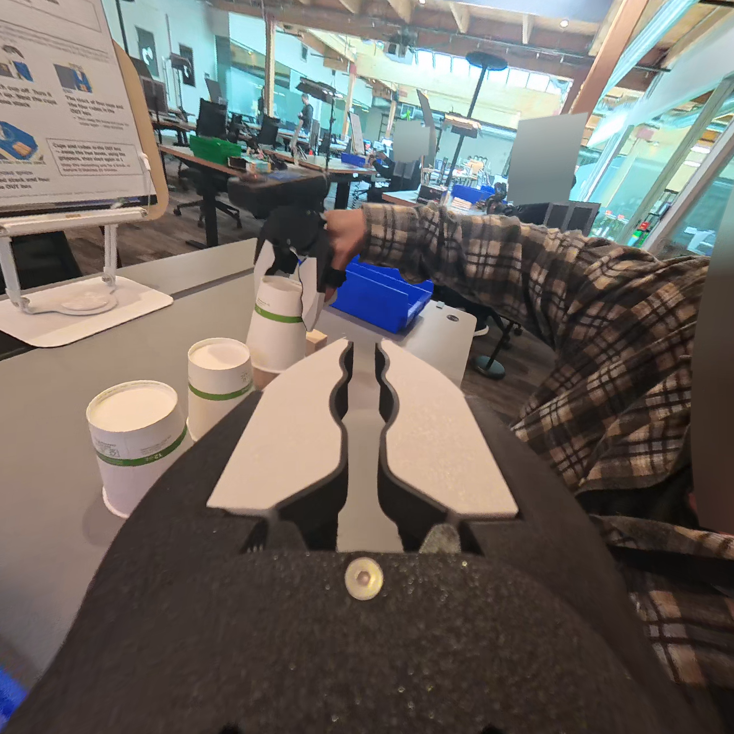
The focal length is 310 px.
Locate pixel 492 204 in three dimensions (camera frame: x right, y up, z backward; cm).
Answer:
(81.1, 104.8, -198.8)

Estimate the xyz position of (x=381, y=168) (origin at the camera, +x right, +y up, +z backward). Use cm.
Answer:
(19.1, 265.5, -410.9)

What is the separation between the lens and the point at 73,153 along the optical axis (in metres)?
0.419

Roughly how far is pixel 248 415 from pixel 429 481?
0.169ft

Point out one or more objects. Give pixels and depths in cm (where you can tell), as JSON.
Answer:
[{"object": "plaid sleeve", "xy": [516, 286], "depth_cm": 40.0}, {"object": "blue bin", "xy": [381, 298], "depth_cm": 66.1}, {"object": "small wooden cube", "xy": [317, 342]}, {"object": "document stand", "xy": [75, 302], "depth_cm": 52.3}, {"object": "grey counter", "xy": [47, 397], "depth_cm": 37.7}]

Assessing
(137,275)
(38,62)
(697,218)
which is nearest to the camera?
(38,62)

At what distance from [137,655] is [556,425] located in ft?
1.415

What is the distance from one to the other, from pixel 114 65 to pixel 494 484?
2.338 feet

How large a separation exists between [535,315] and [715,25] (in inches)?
263.02

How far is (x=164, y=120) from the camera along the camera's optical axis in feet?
12.484

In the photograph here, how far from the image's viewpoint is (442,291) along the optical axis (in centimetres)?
233.5

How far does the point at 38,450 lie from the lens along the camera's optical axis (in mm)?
324

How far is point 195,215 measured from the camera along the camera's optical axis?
3417mm

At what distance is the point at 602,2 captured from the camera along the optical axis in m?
2.894

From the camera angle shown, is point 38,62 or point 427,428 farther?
point 38,62

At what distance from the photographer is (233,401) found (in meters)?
0.349

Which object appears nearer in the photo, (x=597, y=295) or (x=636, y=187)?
(x=597, y=295)

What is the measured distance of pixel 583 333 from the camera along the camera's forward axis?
36.9 centimetres
